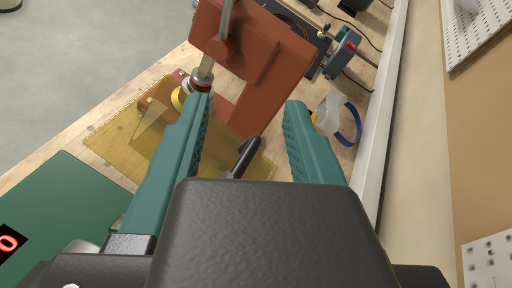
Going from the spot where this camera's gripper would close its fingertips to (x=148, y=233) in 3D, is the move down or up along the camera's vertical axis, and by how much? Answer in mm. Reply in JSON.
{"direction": "down", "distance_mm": 42}

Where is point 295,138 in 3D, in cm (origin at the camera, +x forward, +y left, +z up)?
(13.3, -1.7, 0.2)

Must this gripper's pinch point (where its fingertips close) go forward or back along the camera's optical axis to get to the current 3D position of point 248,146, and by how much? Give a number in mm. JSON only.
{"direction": "forward", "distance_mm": 73}

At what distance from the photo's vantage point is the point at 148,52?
6.702ft

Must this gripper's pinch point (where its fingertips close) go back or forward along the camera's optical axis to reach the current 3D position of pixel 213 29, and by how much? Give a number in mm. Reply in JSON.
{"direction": "forward", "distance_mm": 339}

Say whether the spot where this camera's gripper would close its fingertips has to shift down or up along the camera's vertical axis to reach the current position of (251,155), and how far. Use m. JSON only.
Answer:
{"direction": "down", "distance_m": 0.028}

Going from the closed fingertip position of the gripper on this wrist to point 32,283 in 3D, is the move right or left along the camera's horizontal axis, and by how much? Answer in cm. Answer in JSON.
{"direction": "left", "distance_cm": 21.4}

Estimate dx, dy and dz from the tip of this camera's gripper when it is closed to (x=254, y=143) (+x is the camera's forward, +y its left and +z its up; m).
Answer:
(0.076, -0.004, -0.018)

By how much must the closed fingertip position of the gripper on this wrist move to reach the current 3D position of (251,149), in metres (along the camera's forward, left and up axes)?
(0.071, -0.002, -0.023)

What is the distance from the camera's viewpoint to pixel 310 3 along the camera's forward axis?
1284mm

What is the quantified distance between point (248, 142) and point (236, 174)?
37 millimetres

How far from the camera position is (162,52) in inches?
82.55

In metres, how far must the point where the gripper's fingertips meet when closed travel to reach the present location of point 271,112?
0.42

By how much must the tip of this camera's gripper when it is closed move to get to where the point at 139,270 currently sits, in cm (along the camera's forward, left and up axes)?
(-10.9, 1.7, -4.3)

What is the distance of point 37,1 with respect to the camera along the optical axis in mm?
1900

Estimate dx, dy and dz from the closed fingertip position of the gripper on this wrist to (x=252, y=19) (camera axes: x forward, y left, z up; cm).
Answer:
(32.3, 0.0, 18.2)

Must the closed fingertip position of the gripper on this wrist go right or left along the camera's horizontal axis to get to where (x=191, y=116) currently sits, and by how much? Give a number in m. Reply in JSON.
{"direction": "left", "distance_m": 0.024}

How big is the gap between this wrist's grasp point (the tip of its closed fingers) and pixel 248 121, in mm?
457
